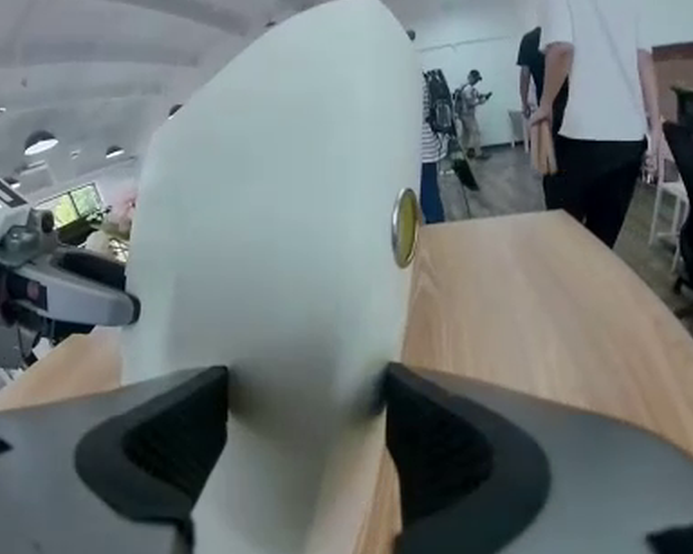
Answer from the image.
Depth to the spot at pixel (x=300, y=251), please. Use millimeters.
75 millimeters

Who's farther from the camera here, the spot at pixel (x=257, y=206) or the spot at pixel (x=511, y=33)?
the spot at pixel (x=511, y=33)

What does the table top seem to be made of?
Light-coloured wood

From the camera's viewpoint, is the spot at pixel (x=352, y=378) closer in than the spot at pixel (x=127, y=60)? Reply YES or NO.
YES

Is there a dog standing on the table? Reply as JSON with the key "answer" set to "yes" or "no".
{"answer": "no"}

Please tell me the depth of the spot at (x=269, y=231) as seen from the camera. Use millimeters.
79 millimeters

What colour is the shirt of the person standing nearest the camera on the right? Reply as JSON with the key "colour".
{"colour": "white"}

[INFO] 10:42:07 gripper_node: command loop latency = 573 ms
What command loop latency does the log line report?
573 ms

